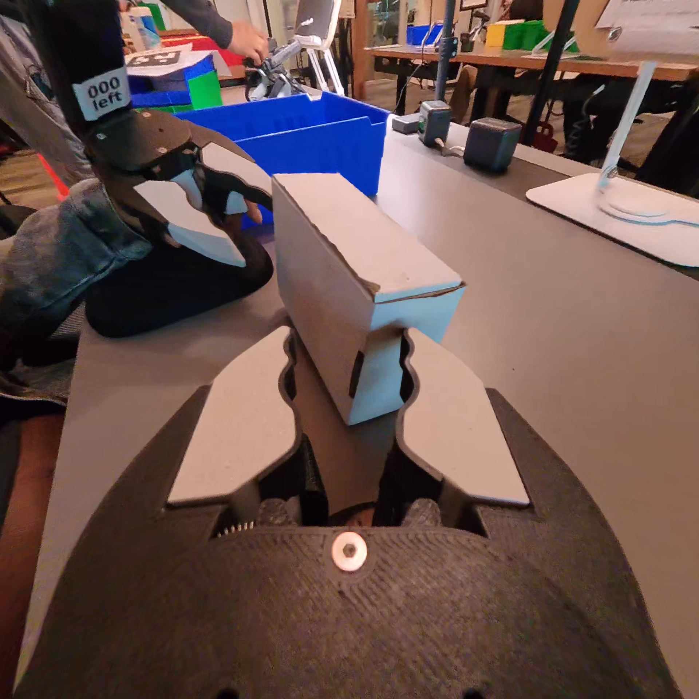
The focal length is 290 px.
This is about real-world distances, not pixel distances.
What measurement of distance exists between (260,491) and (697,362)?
332 millimetres

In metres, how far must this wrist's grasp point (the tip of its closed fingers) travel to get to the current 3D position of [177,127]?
0.236

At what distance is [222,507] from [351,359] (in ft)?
0.342

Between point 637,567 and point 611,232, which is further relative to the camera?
point 611,232

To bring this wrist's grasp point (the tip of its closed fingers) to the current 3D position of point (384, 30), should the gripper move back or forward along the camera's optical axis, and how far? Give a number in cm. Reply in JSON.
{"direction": "forward", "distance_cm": 419.5}

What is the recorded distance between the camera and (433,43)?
86.42 inches

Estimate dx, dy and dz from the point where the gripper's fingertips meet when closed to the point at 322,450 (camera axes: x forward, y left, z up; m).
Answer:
(0.051, 0.018, -0.076)

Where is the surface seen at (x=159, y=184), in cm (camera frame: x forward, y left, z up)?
(21.6, 14.0, 12.2)

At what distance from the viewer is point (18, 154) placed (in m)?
3.549

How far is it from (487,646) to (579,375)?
9.59 inches

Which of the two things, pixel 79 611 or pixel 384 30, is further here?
pixel 384 30

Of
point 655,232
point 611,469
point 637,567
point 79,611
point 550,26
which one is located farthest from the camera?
point 550,26

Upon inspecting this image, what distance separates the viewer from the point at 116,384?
0.239 metres

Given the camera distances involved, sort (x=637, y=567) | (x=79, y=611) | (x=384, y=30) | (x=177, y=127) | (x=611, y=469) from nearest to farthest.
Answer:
(x=79, y=611) → (x=637, y=567) → (x=611, y=469) → (x=177, y=127) → (x=384, y=30)

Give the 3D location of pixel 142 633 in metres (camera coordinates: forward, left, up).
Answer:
(0.041, 0.029, -0.040)

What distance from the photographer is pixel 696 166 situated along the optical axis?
4.334 ft

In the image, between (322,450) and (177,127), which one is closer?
(322,450)

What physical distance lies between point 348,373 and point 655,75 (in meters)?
1.794

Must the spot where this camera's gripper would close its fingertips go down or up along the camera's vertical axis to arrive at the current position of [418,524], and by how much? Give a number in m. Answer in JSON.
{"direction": "down", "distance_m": 0.042}

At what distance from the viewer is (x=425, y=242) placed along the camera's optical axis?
361 millimetres

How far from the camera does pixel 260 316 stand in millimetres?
286

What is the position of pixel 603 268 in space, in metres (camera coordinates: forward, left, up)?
(0.310, -0.268, 0.085)

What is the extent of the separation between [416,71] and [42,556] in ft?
9.977

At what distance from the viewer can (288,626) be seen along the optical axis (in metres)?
0.042

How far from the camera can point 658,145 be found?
1.379 meters

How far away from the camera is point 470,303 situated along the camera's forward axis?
0.936ft

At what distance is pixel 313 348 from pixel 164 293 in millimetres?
177
